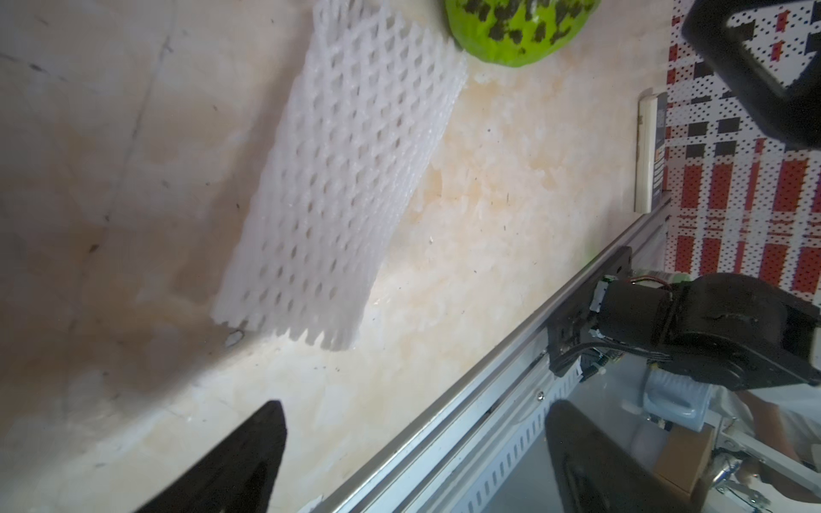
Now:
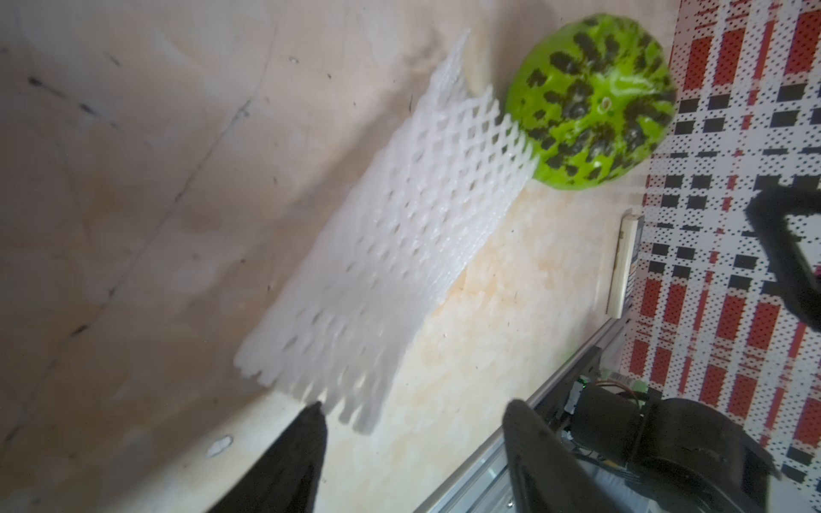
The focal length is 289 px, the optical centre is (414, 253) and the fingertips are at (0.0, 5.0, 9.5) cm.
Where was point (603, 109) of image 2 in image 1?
out of view
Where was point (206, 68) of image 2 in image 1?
[122, 13]
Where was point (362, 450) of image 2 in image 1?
[367, 345]
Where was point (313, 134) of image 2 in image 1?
[239, 59]
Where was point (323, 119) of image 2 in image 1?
[245, 43]
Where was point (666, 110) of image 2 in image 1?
out of view
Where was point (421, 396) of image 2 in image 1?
[418, 298]
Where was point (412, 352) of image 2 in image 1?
[397, 259]
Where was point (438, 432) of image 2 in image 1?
[445, 332]
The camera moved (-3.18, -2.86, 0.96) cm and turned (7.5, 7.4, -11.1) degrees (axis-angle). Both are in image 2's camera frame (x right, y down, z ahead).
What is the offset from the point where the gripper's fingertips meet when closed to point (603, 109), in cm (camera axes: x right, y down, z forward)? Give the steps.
Same point in image 1: out of view, so can't triangulate
Depth ≈ 12.7 cm
Right of the camera ≈ 8.3 cm
Down from the camera ≈ -5.9 cm
Offset = (right, down, depth) − fingertips = (8.3, -5.9, 12.7) − (0.0, 5.0, 9.5) = (8.3, -10.9, 3.2) cm
If I closed now, would that point be between the fingertips? no
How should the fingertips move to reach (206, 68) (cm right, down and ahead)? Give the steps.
Same point in image 1: (122, 13)
Lens distortion: small
With the camera's turn undone = (122, 13) rotated by (-7.5, -7.4, 11.1) degrees = (129, -9)
Shift in x = 129 − 206 = -77 px
Pixels from centre = 129 − 414 = -285 px
Depth = (focal length × move right − pixels from centre × move ahead) ÷ shift = (289 × (-3.18) − (-285) × 0.96) ÷ (-77) = (-919.02 − (-273.6)) ÷ (-77) = -645.42 ÷ (-77) = 8.4 cm
Right of the camera ≈ -6.1 cm
Down from the camera ≈ -5.0 cm
Offset = (right, down, depth) − fingertips = (-6.1, -5.0, 8.4) − (0.0, 5.0, 9.5) = (-6.1, -10.0, -1.1) cm
If I closed now, would that point be between the fingertips? no
